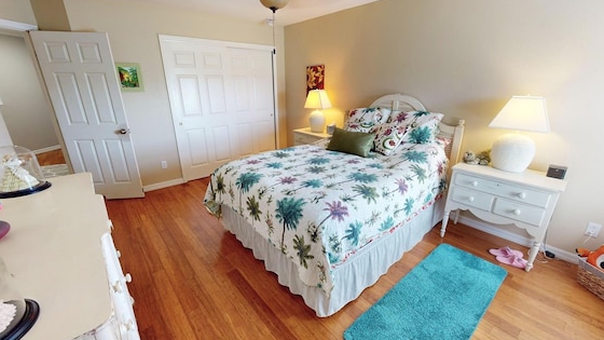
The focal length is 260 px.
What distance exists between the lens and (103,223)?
112cm

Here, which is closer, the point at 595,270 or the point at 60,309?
the point at 60,309

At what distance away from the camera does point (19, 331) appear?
24.0 inches

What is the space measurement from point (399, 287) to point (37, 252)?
1985mm

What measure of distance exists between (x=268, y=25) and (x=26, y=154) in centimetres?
344

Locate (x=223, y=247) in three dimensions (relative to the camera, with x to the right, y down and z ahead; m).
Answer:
(-0.71, 0.71, 2.37)

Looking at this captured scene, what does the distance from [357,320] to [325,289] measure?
36 centimetres

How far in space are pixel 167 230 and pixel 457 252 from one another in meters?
2.77

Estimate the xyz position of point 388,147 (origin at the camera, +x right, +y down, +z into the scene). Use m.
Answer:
(0.85, -0.22, 2.52)

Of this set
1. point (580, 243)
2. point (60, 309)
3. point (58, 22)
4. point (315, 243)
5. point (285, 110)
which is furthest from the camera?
point (285, 110)

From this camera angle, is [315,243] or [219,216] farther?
[219,216]

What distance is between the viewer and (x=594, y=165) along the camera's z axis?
1.96 m

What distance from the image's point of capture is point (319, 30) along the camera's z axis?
12.0 feet

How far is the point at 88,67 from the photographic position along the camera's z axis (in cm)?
284

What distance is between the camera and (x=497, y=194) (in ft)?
6.78

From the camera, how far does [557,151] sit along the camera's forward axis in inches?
82.9

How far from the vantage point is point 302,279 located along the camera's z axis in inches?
61.8

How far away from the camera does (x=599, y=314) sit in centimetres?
164

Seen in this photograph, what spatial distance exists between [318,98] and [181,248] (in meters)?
2.45

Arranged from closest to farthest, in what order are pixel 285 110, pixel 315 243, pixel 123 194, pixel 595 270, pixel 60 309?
pixel 60 309, pixel 315 243, pixel 595 270, pixel 123 194, pixel 285 110

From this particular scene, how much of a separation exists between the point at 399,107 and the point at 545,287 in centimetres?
204

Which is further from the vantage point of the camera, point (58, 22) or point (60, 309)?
point (58, 22)

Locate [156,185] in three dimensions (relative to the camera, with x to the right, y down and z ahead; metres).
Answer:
(-2.05, 0.22, 3.68)
